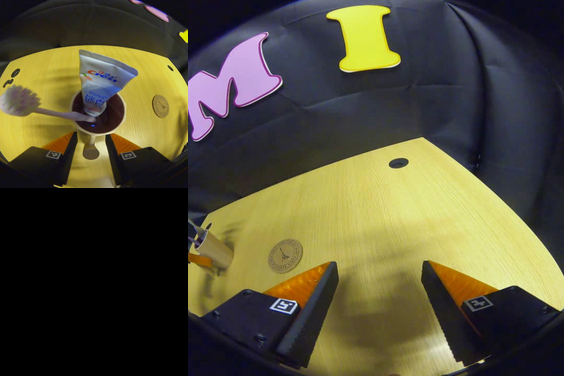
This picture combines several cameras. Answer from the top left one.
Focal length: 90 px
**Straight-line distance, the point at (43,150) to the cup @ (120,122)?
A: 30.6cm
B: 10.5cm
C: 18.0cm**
B

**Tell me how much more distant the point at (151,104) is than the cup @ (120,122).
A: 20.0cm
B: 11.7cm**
B

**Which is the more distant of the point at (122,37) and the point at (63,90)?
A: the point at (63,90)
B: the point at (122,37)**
B

